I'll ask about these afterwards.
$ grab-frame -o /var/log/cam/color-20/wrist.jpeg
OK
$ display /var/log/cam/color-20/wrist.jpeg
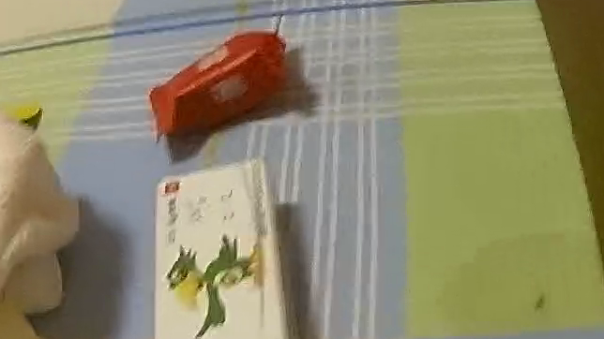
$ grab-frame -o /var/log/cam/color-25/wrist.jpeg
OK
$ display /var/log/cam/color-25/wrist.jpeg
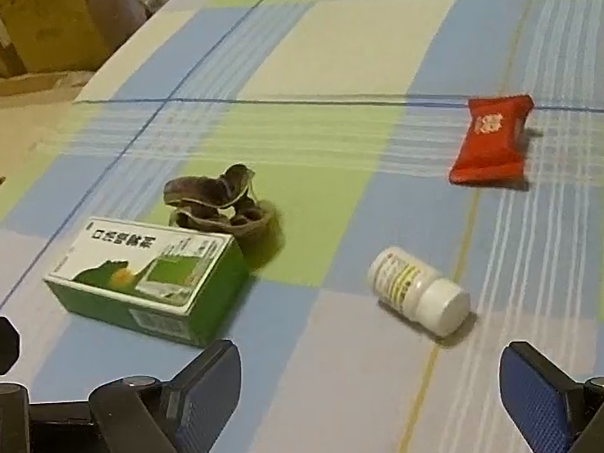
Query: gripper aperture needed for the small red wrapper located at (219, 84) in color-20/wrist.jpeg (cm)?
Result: approx. 2.9 cm
